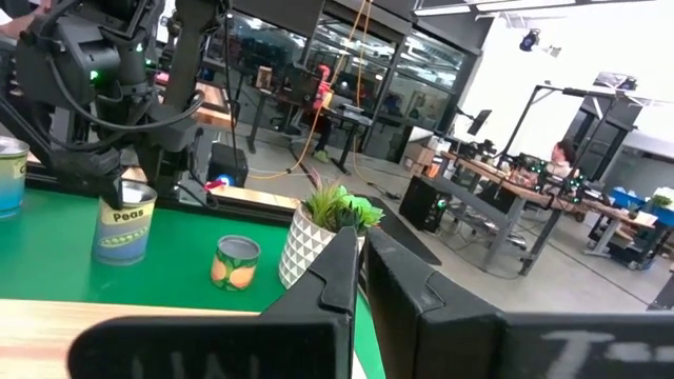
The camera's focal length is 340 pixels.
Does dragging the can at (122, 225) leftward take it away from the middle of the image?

yes

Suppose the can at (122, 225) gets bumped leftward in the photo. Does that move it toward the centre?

no

